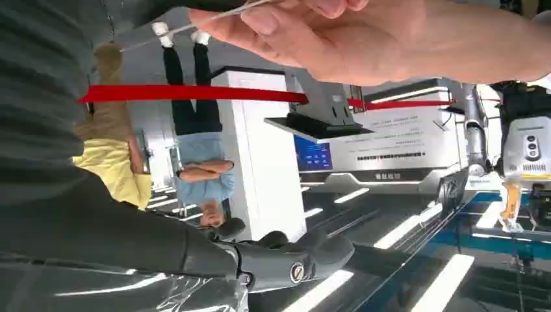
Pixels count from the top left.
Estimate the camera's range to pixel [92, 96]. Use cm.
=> 77.6 centimetres.
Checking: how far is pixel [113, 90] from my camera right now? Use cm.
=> 80.7 centimetres.
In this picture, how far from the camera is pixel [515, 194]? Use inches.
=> 60.1 inches.
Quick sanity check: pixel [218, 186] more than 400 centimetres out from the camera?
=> No.
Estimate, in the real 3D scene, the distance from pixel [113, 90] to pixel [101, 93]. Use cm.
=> 3.4 centimetres.
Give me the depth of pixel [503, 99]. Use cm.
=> 158.0 centimetres.
